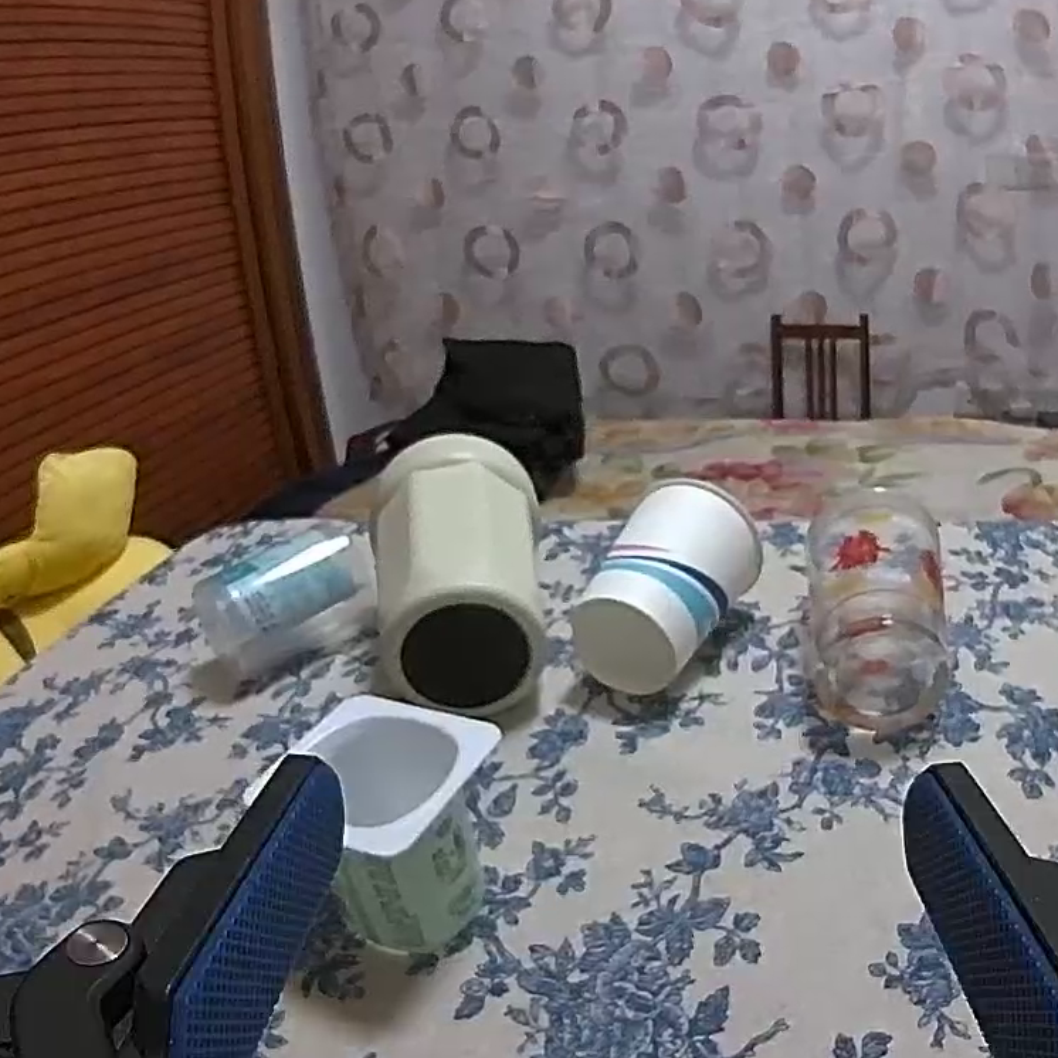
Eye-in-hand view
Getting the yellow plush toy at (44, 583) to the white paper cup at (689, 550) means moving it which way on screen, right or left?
Right
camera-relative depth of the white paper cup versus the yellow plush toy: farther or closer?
Closer
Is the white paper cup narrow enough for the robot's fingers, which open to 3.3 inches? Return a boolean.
True
